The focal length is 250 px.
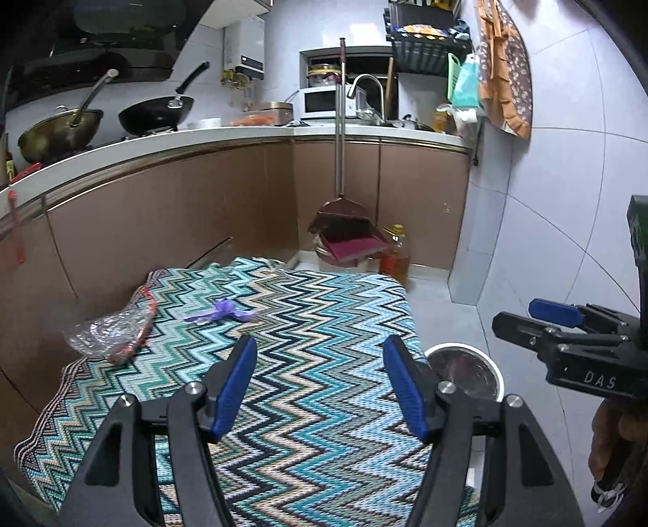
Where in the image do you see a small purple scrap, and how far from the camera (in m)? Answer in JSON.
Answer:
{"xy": [223, 312], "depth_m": 0.383}

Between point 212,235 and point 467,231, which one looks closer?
point 212,235

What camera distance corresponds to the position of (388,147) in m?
1.062

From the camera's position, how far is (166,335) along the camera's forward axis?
356 mm

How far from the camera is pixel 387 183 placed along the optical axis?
3.777 feet

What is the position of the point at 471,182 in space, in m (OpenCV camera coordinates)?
(0.713, -0.429, 0.963)

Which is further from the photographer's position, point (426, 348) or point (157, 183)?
point (426, 348)

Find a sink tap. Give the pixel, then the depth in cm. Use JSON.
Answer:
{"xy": [382, 96], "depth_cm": 123.8}

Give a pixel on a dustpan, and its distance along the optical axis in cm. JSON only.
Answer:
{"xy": [348, 235], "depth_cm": 109.2}

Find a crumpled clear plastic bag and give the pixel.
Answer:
(107, 333)

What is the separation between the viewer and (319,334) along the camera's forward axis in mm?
365

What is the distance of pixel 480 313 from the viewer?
1.046m

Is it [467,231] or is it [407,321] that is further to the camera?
[467,231]

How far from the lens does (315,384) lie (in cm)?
29.1

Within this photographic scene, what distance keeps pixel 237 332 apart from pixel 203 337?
60mm

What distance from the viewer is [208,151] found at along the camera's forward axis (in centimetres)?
64.3

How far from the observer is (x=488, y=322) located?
925 millimetres

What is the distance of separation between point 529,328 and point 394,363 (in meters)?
0.102

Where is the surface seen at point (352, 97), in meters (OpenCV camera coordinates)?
(0.190, -1.048, 1.215)

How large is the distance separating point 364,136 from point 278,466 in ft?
4.108

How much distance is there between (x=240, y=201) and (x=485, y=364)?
0.958 m

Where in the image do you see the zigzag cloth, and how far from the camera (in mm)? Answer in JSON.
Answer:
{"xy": [308, 324], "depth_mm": 386}
